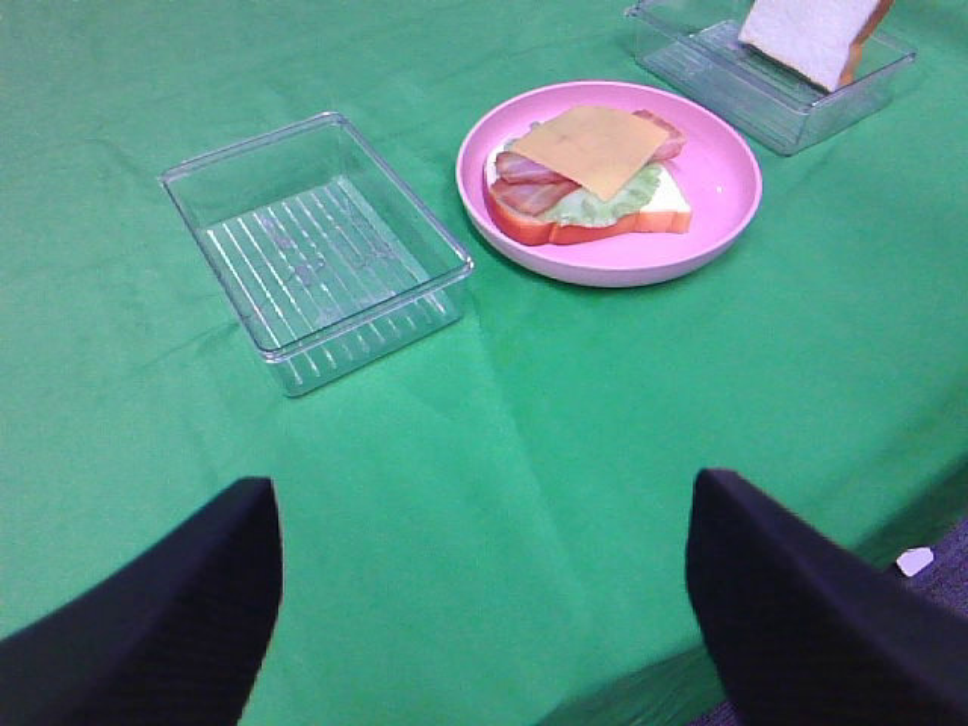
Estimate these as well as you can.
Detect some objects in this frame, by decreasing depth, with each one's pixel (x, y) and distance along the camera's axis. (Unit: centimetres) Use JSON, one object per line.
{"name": "clear plastic tray", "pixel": [694, 46], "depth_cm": 60.6}
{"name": "pink plate", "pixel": [717, 170], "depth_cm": 54.8}
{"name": "bacon", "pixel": [676, 139], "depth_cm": 53.5}
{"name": "tan square slice", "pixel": [601, 148], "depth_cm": 52.1}
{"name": "bacon", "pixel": [515, 168], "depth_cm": 51.8}
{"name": "clear plastic tray", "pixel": [330, 263], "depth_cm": 50.7}
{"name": "bacon", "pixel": [528, 198], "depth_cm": 50.4}
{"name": "green lettuce leaf", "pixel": [583, 207], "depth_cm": 50.3}
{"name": "bread slice", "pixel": [580, 217], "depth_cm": 49.8}

